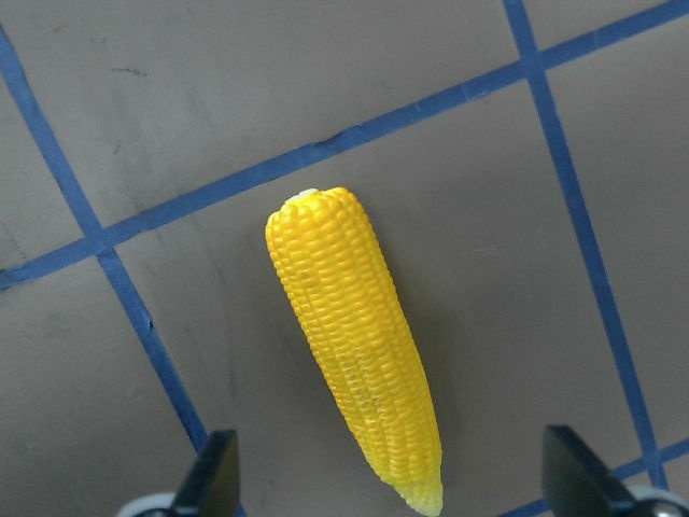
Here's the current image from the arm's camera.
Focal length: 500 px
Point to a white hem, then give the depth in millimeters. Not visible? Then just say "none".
none

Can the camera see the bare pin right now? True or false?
False.

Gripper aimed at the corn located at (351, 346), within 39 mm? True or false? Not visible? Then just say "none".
True.

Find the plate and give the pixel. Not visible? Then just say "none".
none

